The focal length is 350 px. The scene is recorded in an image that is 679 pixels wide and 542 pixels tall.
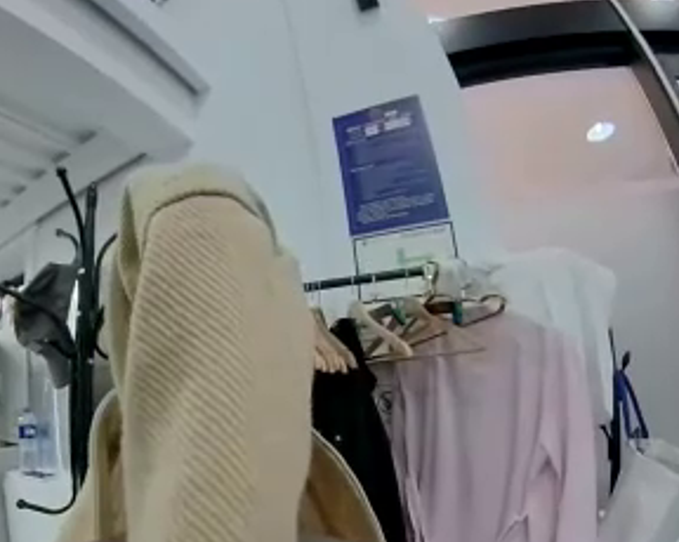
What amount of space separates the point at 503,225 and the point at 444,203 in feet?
0.58

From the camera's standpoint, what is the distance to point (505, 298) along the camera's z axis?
2.600 ft

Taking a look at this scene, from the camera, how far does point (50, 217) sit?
1.73 m

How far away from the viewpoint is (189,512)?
0.172ft

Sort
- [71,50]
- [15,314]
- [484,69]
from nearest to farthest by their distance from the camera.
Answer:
[15,314], [71,50], [484,69]

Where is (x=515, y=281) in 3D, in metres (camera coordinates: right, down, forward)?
(0.412, 0.014, 0.860)

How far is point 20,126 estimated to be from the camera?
4.240ft

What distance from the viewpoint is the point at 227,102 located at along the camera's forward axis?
4.946 feet

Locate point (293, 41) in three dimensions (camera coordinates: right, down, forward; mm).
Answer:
(-141, -990, 1468)

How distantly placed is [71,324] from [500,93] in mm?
1819

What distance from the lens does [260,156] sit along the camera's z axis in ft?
4.53

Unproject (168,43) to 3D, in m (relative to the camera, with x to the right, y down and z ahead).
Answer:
(-0.617, -0.964, 1.270)

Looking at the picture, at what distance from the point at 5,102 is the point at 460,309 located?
6.457 ft

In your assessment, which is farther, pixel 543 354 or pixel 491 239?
pixel 491 239

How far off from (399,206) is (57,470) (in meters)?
1.37

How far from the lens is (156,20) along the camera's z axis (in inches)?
48.10

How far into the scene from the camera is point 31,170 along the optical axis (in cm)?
161.7

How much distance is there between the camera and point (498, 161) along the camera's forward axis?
58.82 inches

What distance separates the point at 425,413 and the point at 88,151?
1.97 m

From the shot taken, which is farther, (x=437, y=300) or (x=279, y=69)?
(x=279, y=69)

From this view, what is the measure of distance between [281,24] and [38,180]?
1674 millimetres

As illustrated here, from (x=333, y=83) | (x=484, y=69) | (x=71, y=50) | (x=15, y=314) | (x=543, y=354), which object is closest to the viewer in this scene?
(x=15, y=314)
